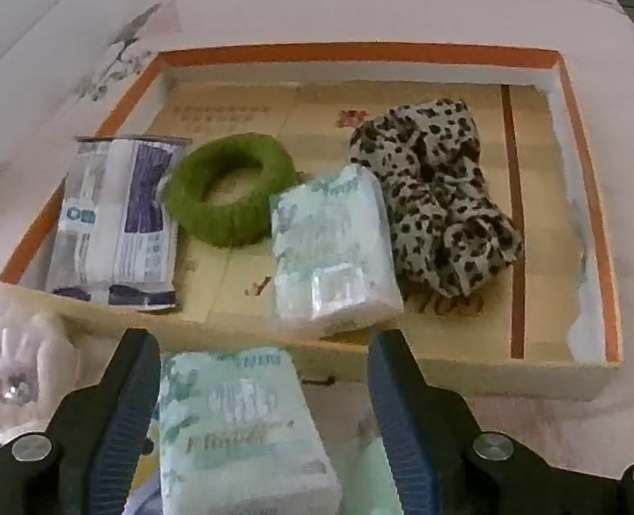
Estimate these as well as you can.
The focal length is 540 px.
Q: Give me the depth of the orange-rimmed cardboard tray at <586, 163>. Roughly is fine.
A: 0.26 meters from the camera.
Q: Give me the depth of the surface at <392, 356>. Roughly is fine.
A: 0.11 meters from the camera.
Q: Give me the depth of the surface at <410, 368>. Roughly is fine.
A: 0.11 meters from the camera.
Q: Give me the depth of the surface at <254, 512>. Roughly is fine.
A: 0.15 meters from the camera.
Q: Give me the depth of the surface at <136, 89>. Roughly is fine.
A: 0.36 meters from the camera.
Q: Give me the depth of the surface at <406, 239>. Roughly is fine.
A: 0.25 meters from the camera.
